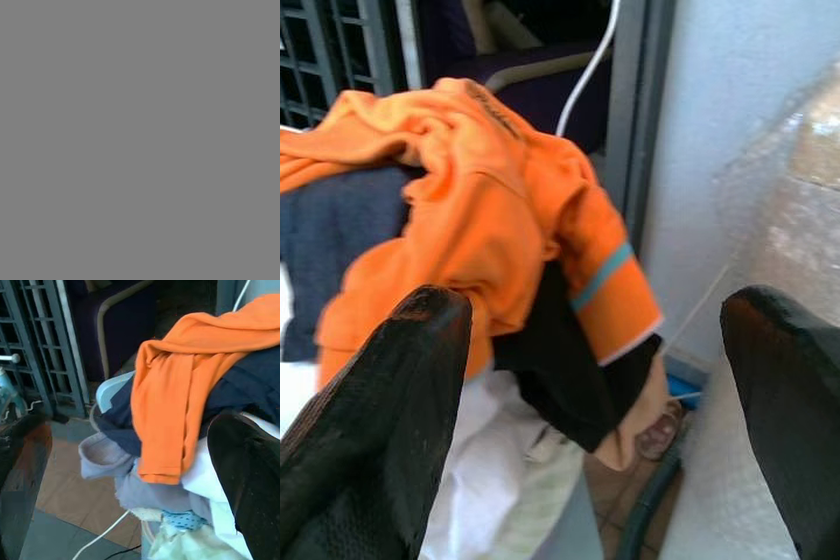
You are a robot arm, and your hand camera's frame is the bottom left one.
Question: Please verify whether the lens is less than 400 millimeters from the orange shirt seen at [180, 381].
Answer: yes

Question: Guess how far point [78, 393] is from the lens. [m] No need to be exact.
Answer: I'd say 1.36 meters.

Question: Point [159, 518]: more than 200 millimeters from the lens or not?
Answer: yes

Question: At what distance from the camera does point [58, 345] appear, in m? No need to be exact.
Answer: It's about 1.29 meters away.

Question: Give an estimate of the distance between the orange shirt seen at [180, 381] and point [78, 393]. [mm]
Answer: That's roughly 1127 millimeters.

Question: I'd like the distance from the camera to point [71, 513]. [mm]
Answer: Around 1030 millimeters.

